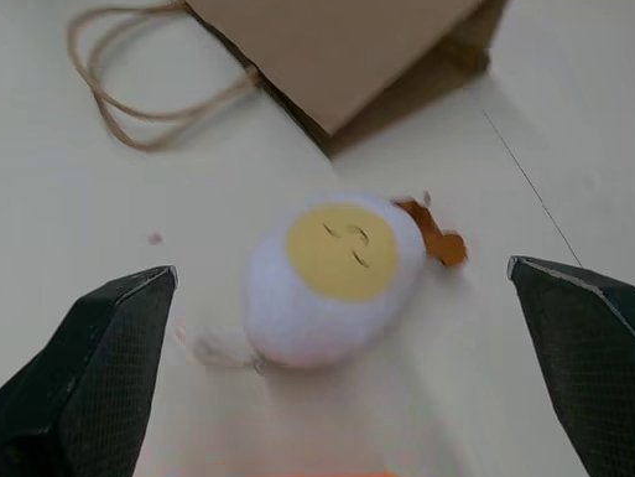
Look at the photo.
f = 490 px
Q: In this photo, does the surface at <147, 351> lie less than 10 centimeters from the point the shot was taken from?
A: yes
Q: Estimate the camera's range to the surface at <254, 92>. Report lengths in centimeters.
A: 27.9 centimeters
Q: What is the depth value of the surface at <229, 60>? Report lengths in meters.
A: 0.293 meters
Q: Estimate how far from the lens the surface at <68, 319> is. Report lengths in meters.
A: 0.071 meters
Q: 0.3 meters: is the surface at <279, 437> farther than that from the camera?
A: no
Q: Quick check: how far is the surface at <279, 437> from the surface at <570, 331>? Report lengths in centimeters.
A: 13.2 centimeters
